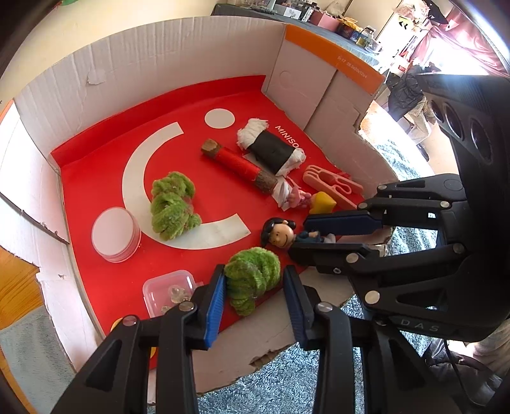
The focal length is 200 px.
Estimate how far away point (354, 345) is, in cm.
6.0
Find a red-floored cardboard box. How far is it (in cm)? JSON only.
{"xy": [159, 64], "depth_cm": 11.3}
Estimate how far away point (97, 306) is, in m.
0.095
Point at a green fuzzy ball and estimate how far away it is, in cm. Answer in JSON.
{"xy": [252, 279], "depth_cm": 10.4}
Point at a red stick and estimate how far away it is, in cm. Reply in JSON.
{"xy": [239, 169], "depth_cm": 15.6}
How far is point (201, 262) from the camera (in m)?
0.129
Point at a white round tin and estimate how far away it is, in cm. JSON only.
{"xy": [115, 234], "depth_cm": 10.9}
